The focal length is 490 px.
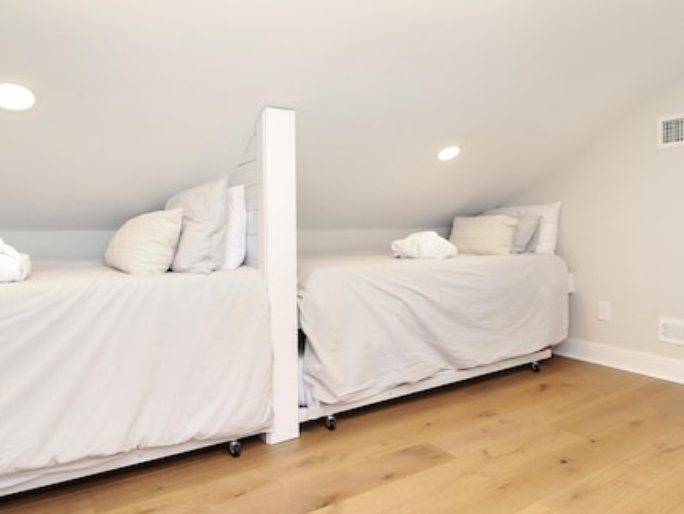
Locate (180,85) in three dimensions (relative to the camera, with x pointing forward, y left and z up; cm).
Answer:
(197, 64, 69)

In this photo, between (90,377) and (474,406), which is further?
(474,406)

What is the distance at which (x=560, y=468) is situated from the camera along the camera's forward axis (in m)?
1.85

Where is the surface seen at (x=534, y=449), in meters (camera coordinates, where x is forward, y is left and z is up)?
(2.02, -0.80, -0.79)

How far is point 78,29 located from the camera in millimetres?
1657

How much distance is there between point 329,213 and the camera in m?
3.18

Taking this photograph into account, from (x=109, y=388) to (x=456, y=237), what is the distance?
8.16 feet

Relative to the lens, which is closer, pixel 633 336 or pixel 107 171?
pixel 107 171

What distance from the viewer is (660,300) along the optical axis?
2932 millimetres

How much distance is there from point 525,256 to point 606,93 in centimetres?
106

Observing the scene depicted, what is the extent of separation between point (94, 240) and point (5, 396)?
1.23 metres

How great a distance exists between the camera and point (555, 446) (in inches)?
80.4

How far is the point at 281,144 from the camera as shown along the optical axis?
7.07 ft

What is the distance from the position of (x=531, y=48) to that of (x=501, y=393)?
1804 millimetres

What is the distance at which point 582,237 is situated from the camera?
10.9 ft

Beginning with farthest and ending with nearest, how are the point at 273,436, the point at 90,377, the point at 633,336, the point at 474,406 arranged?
the point at 633,336 → the point at 474,406 → the point at 273,436 → the point at 90,377

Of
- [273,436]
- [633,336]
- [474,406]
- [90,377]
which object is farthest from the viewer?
[633,336]

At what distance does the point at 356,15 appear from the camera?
6.09 feet

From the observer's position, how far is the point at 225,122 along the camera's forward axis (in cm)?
221

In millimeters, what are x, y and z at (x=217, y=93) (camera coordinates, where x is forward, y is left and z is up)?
(2050, 516, 684)

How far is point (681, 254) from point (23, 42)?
335 centimetres

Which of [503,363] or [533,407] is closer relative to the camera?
[533,407]

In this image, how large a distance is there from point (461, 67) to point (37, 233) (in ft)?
7.47
